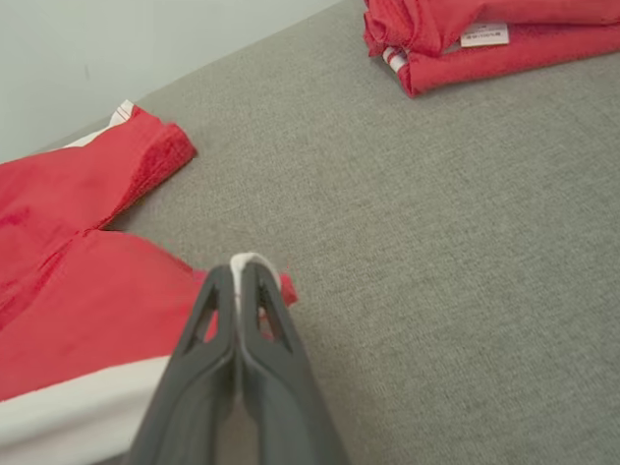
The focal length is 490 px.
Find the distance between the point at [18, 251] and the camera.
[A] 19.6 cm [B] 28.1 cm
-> B
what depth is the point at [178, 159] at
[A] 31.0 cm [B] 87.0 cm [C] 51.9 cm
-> A
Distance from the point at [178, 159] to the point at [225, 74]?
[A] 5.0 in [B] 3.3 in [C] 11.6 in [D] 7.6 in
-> A
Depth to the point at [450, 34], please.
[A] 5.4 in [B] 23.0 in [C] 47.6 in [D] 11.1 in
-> D
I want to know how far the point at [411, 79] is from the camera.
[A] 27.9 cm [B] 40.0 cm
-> A
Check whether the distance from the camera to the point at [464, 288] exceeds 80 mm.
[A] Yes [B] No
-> A
